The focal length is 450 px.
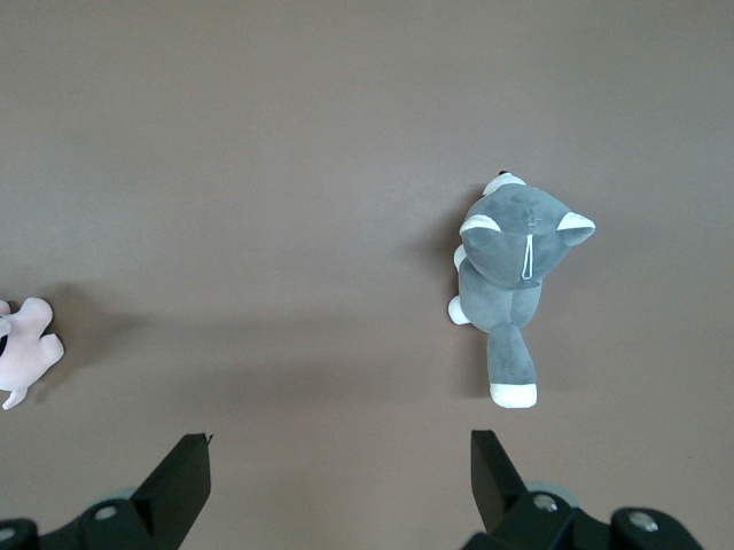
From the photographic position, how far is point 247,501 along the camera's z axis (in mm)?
633

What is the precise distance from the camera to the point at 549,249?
463 mm

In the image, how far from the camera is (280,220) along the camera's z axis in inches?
23.83

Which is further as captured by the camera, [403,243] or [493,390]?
[403,243]

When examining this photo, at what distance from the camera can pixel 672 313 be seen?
2.011 ft

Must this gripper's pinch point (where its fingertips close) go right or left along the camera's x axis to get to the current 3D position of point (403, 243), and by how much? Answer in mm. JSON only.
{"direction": "right", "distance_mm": 56}

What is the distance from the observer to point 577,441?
0.626 meters

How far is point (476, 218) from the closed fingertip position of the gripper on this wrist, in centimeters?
34.3

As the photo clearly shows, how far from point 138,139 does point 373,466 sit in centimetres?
55.9

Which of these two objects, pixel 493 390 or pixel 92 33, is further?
pixel 92 33

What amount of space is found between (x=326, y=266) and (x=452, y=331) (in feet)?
0.644

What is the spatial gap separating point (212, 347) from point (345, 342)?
0.186 metres

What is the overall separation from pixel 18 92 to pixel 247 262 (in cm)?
38.2

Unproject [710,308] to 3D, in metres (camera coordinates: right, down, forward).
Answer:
(0.474, 0.045, 0.612)

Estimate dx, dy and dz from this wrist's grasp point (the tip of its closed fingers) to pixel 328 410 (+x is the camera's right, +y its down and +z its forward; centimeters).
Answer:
(-4.7, 12.9, 46.0)

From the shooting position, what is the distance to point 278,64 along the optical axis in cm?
59.0

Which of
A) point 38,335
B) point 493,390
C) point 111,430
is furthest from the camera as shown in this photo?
point 111,430

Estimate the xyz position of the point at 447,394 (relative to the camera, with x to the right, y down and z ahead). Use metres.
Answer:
(0.109, 0.166, 0.622)

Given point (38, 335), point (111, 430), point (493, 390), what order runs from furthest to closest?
point (111, 430)
point (38, 335)
point (493, 390)

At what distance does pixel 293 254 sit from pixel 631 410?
52.4cm

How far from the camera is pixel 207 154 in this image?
0.599 m

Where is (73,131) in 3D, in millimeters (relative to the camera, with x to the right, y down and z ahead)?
(-402, -198, 597)

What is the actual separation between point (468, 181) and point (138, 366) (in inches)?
20.68

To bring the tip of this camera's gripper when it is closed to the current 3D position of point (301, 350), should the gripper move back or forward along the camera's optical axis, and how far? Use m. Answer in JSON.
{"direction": "forward", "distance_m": 0.454}

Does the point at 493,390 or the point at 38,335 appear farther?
the point at 38,335

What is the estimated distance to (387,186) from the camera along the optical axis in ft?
1.975

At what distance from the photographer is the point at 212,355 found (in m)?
0.618
